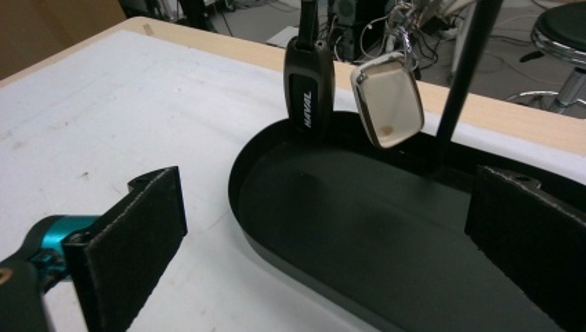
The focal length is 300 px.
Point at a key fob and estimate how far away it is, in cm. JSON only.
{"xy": [308, 71], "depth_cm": 21.2}
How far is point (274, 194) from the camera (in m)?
0.265
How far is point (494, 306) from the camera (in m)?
0.190
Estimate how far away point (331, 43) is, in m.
1.548
